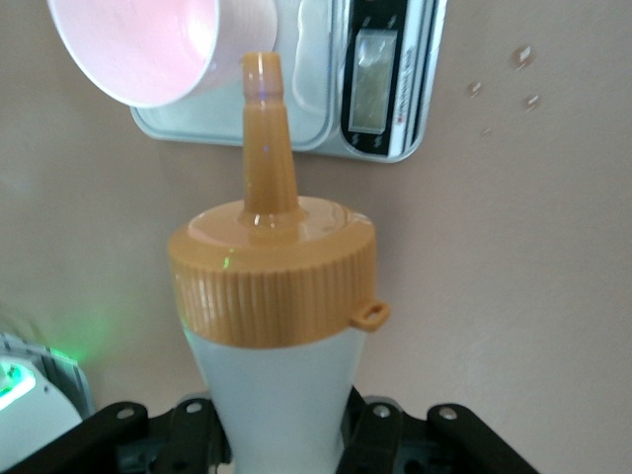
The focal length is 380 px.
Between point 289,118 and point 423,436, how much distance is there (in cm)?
18.5

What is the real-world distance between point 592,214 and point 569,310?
7.1 centimetres

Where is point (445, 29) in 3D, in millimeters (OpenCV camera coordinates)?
(74, -121, 220)

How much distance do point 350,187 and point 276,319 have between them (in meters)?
0.202

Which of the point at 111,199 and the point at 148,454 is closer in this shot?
the point at 148,454

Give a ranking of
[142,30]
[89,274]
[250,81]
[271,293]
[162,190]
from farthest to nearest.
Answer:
[89,274]
[162,190]
[142,30]
[250,81]
[271,293]

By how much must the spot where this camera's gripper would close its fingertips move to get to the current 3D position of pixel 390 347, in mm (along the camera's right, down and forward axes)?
(72, 32, 158)

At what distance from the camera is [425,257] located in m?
0.280

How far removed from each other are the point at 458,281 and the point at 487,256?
1.11 inches

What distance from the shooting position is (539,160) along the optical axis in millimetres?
232

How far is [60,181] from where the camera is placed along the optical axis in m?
0.363

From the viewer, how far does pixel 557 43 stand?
8.14 inches

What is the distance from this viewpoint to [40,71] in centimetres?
31.9

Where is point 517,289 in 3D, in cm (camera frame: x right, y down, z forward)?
(14.1, 3.6, 26.8)

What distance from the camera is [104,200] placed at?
35.6 cm

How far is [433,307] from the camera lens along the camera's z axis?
29.4 cm

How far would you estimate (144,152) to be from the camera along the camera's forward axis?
32.0 centimetres

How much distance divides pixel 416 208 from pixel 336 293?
7.59 inches

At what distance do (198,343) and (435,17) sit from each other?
20.4cm

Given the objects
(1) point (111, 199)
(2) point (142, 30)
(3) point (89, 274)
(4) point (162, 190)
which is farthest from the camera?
(3) point (89, 274)

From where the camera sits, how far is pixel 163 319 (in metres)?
0.397

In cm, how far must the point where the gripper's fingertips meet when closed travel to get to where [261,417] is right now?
6.5

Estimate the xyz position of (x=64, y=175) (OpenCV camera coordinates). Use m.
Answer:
(-0.240, -0.060, 0.358)

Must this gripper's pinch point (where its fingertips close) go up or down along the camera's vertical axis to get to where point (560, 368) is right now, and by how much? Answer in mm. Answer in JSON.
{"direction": "down", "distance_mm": 37}

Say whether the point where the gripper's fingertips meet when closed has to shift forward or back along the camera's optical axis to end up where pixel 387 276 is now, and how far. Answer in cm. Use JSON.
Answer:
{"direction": "forward", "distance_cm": 13.2}

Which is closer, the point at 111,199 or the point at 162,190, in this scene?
the point at 162,190

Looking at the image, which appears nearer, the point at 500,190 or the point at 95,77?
the point at 95,77
